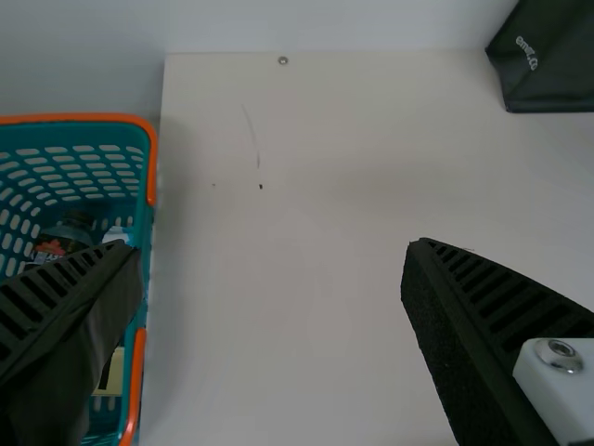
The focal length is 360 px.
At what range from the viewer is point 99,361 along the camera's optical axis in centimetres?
8.7

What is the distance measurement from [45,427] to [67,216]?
1.731ft

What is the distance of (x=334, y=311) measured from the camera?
1.298 feet

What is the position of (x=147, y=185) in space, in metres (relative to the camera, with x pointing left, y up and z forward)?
(0.154, 0.033, 0.370)

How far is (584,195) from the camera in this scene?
0.467 meters

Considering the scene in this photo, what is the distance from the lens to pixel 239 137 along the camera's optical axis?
1.550ft

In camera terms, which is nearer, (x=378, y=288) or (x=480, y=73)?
(x=378, y=288)

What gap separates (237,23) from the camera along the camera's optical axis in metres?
0.483

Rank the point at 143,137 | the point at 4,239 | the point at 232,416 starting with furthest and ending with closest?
the point at 4,239 > the point at 143,137 > the point at 232,416

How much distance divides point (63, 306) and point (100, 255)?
2.5 cm

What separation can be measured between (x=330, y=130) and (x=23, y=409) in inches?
17.97

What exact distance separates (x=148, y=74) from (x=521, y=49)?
1.729 ft

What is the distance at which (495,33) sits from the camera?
1.767 feet

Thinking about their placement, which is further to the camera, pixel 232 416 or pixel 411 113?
pixel 411 113

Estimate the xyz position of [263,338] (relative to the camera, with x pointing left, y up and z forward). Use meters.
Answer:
(0.036, -0.128, 0.381)

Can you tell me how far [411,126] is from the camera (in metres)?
0.494

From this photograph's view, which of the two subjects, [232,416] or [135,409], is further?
[232,416]

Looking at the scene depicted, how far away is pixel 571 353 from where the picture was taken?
6.3 cm

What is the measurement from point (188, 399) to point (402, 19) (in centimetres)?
54.2

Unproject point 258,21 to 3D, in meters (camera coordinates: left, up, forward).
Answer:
(0.052, 0.262, 0.484)

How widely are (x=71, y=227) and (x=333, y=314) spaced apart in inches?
15.05

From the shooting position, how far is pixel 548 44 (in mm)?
428

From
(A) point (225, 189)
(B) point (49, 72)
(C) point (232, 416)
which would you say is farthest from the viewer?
(B) point (49, 72)
